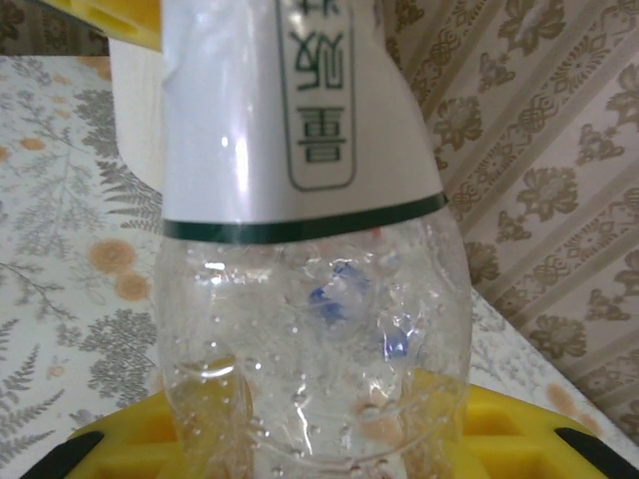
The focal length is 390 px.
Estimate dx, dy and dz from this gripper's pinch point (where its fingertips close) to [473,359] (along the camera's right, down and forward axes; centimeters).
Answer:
(17.7, 10.7, 36.4)

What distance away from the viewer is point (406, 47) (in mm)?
518

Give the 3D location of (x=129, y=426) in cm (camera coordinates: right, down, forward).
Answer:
(-3.2, 3.1, 6.5)

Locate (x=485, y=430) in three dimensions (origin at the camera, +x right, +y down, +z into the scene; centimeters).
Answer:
(3.1, 3.6, 7.3)

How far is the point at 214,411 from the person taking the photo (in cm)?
7.0

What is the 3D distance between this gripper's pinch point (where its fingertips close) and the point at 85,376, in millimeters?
283

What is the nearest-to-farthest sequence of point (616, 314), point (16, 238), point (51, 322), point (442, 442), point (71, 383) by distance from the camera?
point (442, 442) < point (71, 383) < point (51, 322) < point (16, 238) < point (616, 314)

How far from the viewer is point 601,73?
0.40 metres

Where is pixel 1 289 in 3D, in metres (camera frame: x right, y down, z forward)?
(-0.262, 0.041, 0.315)

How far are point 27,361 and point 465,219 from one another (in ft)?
1.67

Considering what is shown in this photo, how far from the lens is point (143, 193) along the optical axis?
43.7 cm

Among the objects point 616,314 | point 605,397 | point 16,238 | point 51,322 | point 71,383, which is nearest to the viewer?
point 71,383

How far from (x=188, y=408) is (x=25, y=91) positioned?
568mm

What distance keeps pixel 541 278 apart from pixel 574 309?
53 millimetres

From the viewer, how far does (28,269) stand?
0.33 meters

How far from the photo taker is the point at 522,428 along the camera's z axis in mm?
63

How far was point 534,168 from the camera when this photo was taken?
1.529ft

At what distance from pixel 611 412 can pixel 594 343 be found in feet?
0.33

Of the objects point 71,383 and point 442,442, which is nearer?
point 442,442

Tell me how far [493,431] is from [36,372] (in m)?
0.33

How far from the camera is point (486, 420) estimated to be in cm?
7.1

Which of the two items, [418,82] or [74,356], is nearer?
[74,356]

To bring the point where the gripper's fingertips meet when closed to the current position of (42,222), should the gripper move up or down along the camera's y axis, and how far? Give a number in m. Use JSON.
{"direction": "up", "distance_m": 0.052}

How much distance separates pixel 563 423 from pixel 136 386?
1.042 ft

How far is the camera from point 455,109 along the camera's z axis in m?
0.50

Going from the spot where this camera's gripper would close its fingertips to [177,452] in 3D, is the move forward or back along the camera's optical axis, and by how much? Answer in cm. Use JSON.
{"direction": "back", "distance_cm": 3.5}

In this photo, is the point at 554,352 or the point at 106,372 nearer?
the point at 106,372
